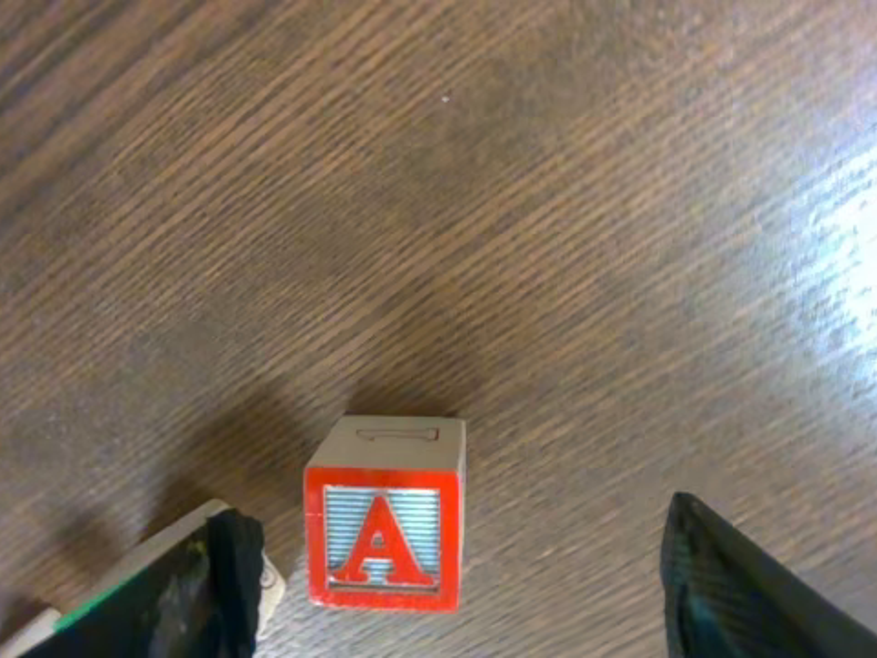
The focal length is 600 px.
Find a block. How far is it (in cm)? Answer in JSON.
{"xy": [386, 468], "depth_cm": 11.2}
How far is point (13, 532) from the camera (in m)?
0.157
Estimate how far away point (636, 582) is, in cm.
14.5
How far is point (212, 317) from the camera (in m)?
0.142
